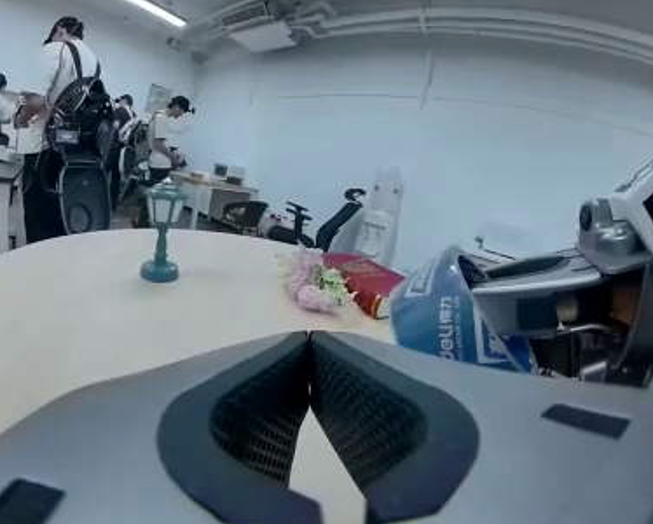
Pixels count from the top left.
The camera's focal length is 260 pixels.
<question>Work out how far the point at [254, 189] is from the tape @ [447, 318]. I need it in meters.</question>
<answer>3.88</answer>
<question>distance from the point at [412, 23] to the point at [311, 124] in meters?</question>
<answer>1.76</answer>
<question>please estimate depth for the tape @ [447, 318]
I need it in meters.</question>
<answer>0.14</answer>
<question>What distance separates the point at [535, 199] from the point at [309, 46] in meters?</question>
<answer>3.55</answer>
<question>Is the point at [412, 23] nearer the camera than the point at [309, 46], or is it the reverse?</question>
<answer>point at [412, 23]</answer>
